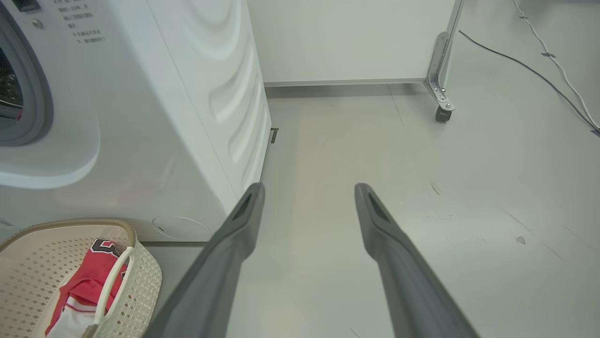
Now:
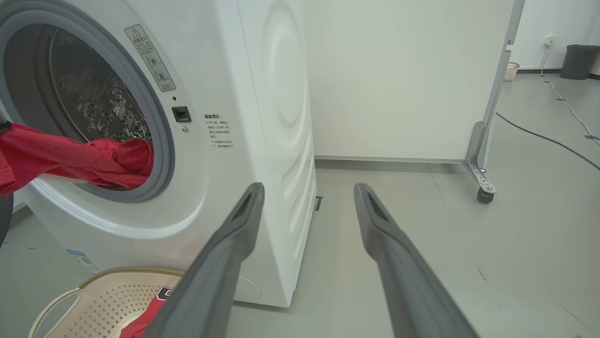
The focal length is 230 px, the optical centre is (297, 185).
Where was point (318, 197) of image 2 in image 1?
[274, 129]
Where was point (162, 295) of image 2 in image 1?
[97, 246]
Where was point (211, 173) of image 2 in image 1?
[92, 86]
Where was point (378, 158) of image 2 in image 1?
[336, 81]
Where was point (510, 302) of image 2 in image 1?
[460, 214]
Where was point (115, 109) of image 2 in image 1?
out of view
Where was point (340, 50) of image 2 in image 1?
out of view
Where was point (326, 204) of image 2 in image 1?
[282, 136]
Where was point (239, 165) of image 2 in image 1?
[125, 68]
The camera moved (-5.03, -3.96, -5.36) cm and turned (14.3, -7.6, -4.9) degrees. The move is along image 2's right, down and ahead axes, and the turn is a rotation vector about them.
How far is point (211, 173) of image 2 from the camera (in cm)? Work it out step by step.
Match in image 1: (92, 86)
Lens distortion: too large to triangulate
Depth ≈ 34.0 cm
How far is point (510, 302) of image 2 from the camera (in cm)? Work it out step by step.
Match in image 1: (460, 214)
Lens distortion: too large to triangulate
Depth ≈ 50.6 cm
